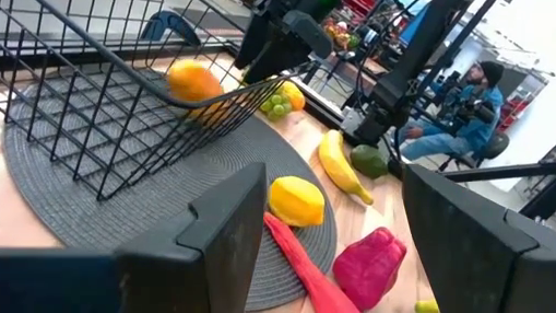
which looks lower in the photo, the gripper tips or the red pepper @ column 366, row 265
the red pepper @ column 366, row 265

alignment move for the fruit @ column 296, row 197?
left 3 cm and down 16 cm

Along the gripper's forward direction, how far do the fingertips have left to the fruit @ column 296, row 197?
about 25 cm

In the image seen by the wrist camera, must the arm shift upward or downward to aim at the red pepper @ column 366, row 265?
down

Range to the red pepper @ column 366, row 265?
about 36 cm

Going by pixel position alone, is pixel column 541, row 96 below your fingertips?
no

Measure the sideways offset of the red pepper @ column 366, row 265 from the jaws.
right 5 cm

